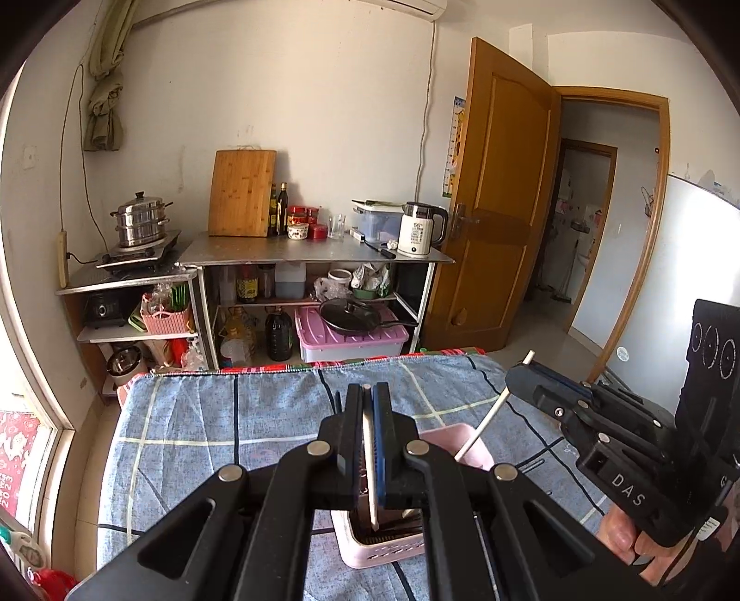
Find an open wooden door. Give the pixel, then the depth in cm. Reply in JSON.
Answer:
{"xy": [500, 194], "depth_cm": 131.0}

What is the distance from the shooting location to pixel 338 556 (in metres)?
0.240

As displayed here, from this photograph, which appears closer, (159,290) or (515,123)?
(159,290)

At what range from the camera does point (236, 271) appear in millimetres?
1279

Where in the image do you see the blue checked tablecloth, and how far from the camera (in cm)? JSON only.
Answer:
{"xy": [208, 430], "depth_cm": 36.2}

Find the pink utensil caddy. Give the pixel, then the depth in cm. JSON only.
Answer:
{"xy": [384, 548], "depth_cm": 19.6}

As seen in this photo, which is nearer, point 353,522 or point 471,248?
point 353,522

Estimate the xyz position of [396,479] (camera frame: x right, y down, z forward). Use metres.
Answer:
(0.009, 0.045, 0.070)

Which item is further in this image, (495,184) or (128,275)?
(495,184)

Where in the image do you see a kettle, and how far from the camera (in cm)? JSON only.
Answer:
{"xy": [419, 229], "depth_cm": 116.4}

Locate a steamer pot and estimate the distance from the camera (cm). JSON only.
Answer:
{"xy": [139, 220], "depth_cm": 82.9}

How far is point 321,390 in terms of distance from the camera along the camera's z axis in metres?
0.479

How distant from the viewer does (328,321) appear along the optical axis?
50.74 inches

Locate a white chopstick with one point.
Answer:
(369, 467)

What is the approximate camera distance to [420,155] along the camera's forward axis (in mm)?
1428

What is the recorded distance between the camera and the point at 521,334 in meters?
2.258

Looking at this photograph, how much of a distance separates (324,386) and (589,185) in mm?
3658

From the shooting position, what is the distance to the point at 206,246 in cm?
107.3

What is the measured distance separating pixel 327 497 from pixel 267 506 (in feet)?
0.059

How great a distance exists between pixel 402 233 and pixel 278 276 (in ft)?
2.107

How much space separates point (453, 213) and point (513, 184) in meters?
0.454

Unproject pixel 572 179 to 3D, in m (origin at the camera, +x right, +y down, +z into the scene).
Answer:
(2.563, -1.721, 2.527)

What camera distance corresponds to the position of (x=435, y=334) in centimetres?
164.3
